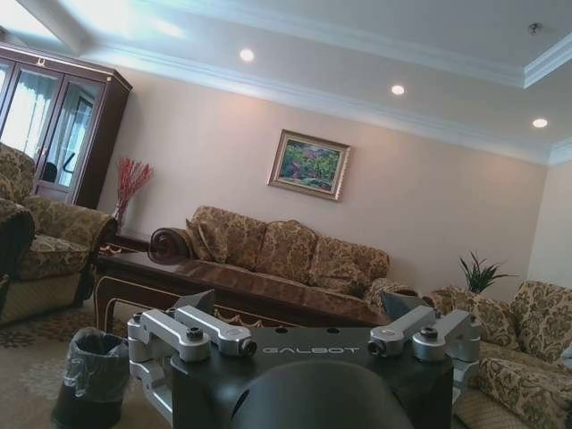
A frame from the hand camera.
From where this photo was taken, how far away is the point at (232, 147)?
394.3 centimetres
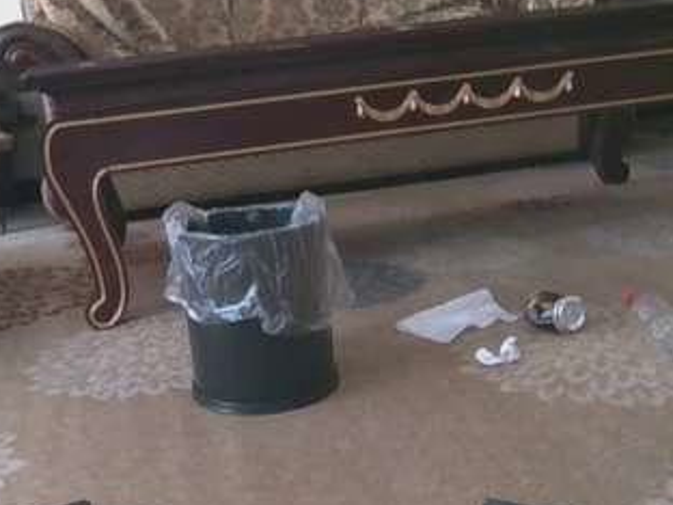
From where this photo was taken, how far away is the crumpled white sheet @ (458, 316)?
152.2 centimetres
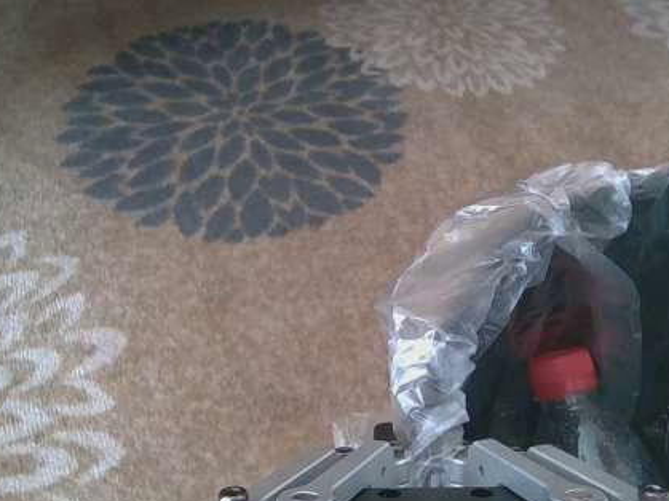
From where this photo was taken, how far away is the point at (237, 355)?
53.6 centimetres
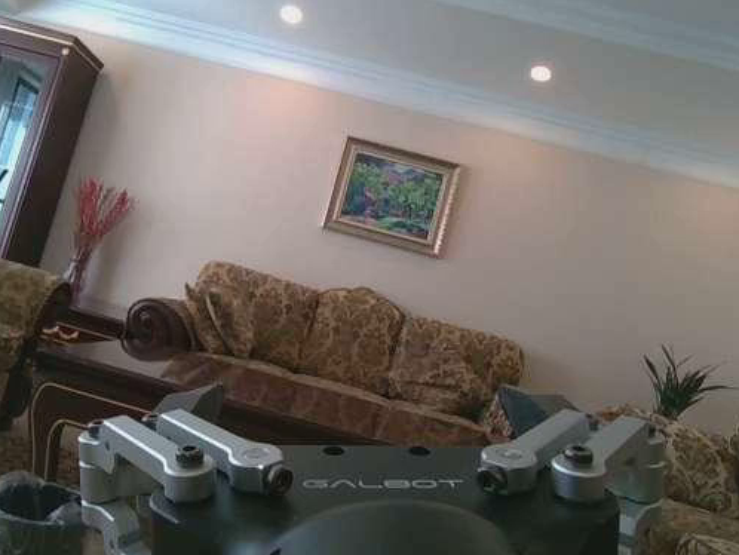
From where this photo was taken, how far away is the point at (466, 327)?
386.4 centimetres
